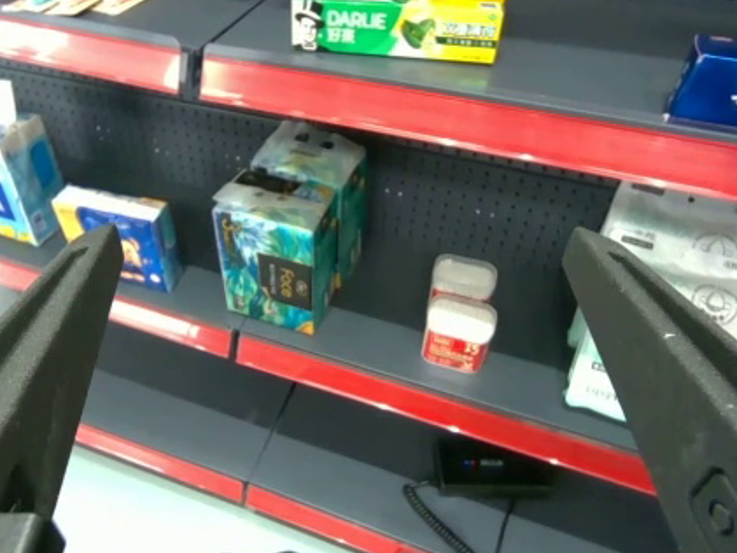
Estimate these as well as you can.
Who is nearer to the camera, the point at (177, 405) or the point at (294, 191)? Answer: the point at (294, 191)
Who is nearer to the camera, the point at (706, 95) or the point at (49, 105)? Answer: the point at (706, 95)
Who is nearer to the camera, the point at (419, 32) or the point at (585, 27)? Answer: the point at (419, 32)
Between the point at (49, 105) and the point at (503, 144), how far is it? Answer: 809 mm
What's the depth of the point at (503, 144) in this frame? Answer: 476 mm
Quick check: how far is the point at (706, 95) from the point at (294, 191)? Answer: 414 mm
What is the direct line distance between the point at (585, 27) and the point at (419, 32)? Answer: 197 mm
